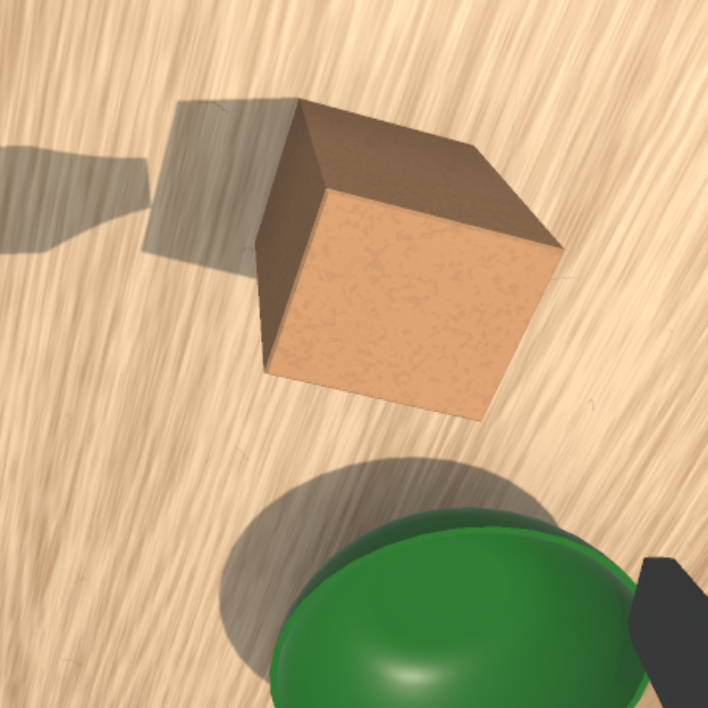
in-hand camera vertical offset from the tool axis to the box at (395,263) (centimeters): up by 0.4
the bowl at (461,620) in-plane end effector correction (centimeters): right by 9.6 / down by 20.8
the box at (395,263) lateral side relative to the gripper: right
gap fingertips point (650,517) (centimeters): 29.1
